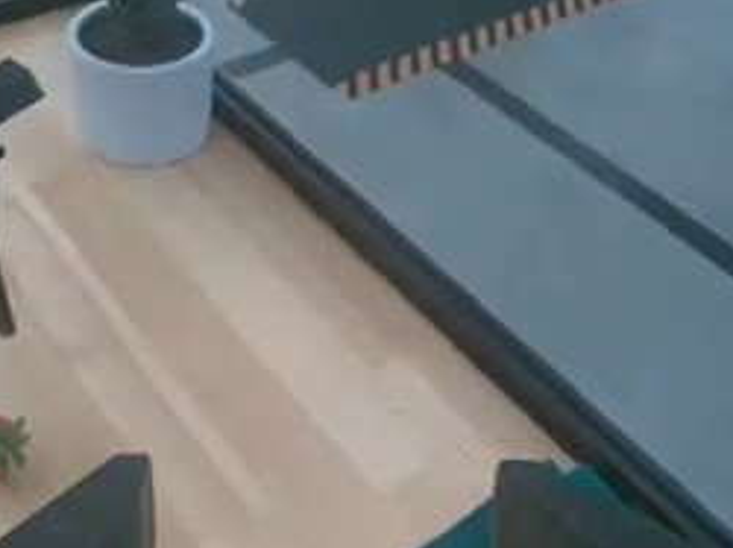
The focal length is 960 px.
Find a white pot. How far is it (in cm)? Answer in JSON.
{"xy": [145, 106], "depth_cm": 61.6}
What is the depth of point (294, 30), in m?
2.447
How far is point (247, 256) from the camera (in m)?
0.591
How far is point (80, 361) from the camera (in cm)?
53.0
